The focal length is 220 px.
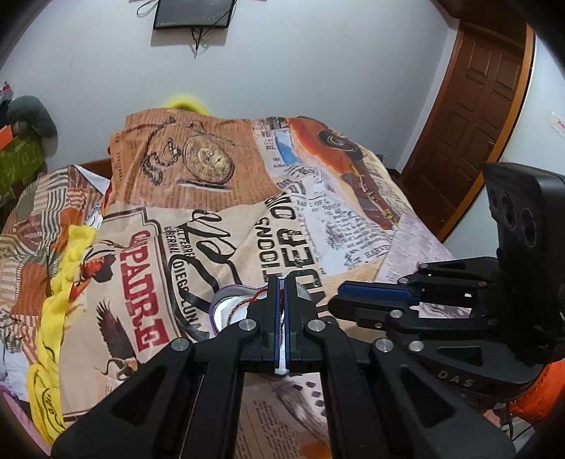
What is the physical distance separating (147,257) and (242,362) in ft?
0.665

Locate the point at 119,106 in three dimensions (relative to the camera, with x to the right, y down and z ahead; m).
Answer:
(-0.931, -0.693, 0.825)

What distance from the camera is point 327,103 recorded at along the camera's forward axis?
1336 millimetres

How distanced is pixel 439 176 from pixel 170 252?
2.140 m

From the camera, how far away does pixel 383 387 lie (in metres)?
0.048

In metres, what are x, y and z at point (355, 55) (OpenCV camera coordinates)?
(0.502, -1.195, 1.089)

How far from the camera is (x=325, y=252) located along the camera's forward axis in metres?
0.294

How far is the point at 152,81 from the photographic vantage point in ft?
2.708

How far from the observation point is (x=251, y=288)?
0.688 ft

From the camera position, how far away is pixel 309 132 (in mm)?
666

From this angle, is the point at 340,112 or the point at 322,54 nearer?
the point at 322,54

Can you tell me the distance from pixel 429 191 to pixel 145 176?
216.4cm

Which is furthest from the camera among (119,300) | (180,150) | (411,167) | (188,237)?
(411,167)

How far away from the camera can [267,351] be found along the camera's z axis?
6.9 cm

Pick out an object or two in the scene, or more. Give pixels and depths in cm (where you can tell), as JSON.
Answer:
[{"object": "newsprint-patterned bedspread", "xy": [247, 212], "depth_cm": 38.0}, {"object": "yellow cloth", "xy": [63, 282]}, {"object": "wall-mounted screen", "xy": [193, 13]}, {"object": "red cord", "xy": [281, 303]}]

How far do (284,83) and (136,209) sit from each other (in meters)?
1.213

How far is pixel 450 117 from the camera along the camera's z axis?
1.341 metres
